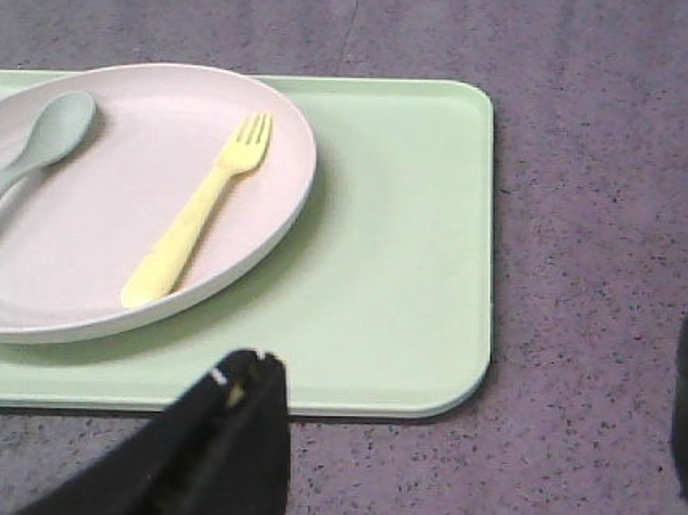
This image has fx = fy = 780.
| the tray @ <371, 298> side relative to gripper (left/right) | Left |
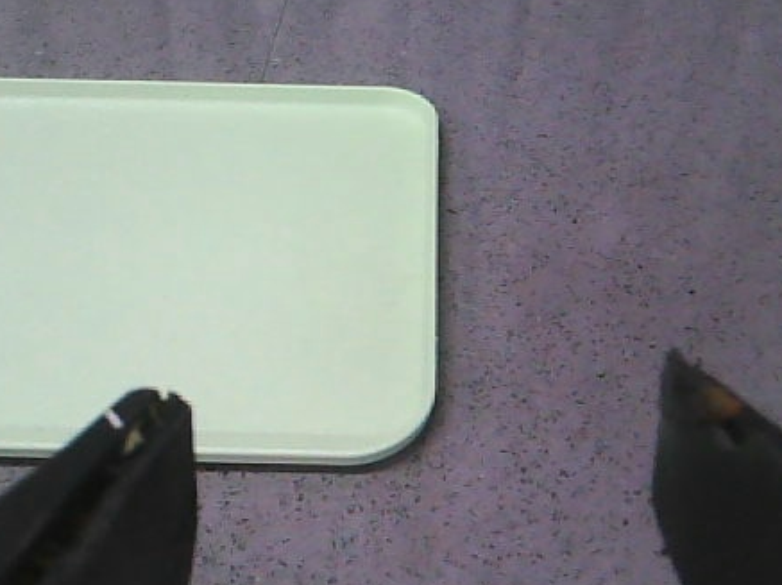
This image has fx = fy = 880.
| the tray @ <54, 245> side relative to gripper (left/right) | Left |
